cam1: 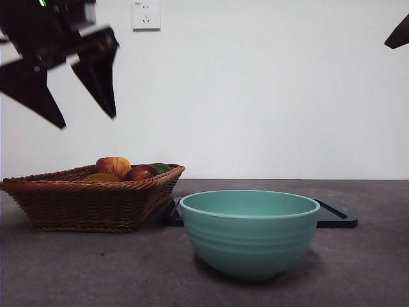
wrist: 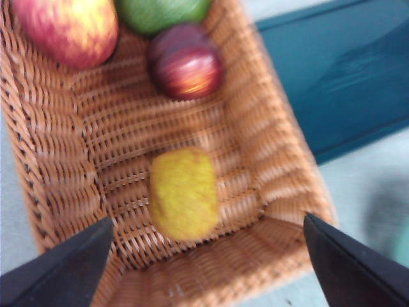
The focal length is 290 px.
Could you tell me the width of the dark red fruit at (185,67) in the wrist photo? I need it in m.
0.058
